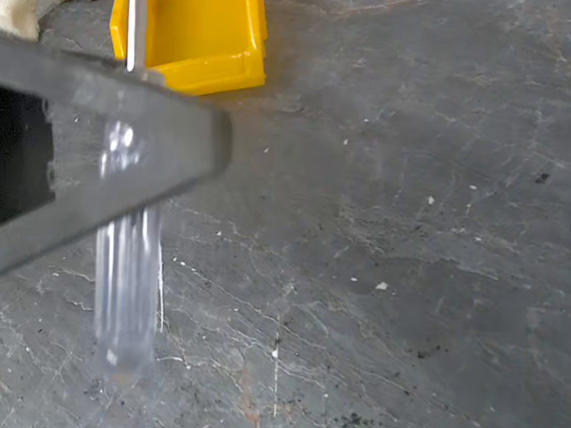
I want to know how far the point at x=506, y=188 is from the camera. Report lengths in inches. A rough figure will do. I'd estimate 16 in.
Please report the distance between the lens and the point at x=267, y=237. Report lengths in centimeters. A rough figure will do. That's 39 cm.
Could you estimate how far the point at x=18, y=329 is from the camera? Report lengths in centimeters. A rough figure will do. I'd estimate 36 cm.
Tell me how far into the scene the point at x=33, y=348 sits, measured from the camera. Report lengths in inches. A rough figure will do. 14 in, roughly.
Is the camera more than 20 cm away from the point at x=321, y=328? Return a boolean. true
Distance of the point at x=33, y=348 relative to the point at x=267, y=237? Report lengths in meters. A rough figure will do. Estimated: 0.19 m.
